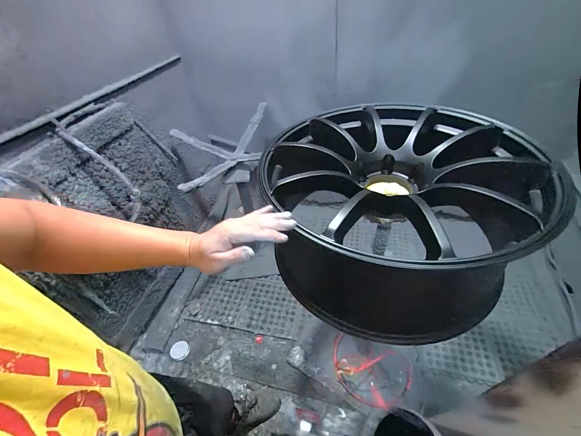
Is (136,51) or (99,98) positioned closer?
(99,98)

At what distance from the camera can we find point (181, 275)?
1.651 m

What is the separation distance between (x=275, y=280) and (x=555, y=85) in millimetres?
1735

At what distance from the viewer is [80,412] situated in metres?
0.227

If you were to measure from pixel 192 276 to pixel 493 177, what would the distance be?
63.00 inches

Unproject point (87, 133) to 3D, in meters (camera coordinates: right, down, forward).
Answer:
(-0.762, -0.317, 0.999)

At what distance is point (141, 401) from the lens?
0.291 metres

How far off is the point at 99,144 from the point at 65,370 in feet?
3.554

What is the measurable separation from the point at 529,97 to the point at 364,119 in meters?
1.148

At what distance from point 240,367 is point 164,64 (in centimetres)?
151.6

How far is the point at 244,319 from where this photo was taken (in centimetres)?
144.7

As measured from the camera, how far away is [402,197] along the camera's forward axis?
1.640ft

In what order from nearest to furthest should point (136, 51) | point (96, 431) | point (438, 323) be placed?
point (96, 431), point (438, 323), point (136, 51)

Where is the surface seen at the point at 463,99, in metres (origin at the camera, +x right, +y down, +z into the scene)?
(0.945, -0.649, 1.428)

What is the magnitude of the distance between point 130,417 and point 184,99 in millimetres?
1567

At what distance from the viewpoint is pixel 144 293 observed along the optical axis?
1440 mm

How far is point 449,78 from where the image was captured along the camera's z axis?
1.373 m

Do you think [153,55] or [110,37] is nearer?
[110,37]

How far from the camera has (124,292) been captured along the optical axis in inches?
50.40

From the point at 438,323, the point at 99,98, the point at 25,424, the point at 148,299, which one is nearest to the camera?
the point at 25,424

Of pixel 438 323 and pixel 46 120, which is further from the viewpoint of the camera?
pixel 46 120

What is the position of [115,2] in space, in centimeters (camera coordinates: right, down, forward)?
(-71.4, -87.4, 108.8)

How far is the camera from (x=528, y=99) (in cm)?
131.9
